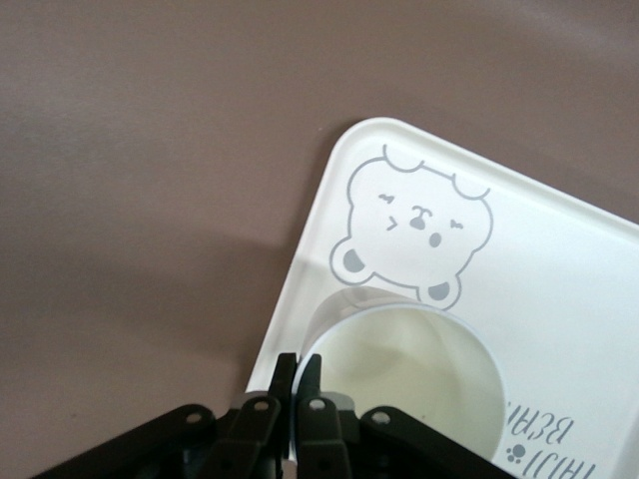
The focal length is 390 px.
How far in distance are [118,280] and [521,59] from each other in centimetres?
28.7

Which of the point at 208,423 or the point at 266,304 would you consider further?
the point at 266,304

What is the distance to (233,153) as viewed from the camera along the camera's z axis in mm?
228

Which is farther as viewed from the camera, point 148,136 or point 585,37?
point 585,37

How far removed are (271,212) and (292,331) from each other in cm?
7.5

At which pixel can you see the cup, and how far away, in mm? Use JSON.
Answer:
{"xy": [409, 378], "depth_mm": 192}

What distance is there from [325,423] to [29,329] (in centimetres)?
20.5

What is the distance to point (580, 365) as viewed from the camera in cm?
28.2

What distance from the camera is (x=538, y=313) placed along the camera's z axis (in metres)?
0.27

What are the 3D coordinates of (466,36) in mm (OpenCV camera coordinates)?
(90, -130, 241)

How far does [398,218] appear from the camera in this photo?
24.5 cm

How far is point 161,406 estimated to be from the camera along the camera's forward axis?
240 mm

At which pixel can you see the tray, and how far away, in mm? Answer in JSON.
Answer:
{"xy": [559, 258], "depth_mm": 268}

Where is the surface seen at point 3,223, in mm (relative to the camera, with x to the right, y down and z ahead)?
(-177, -12, 213)

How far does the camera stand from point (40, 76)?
0.679ft

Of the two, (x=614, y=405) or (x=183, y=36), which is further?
(x=614, y=405)

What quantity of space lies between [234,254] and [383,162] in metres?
0.11

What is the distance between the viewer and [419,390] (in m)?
0.18

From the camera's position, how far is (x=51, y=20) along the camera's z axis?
0.20 m
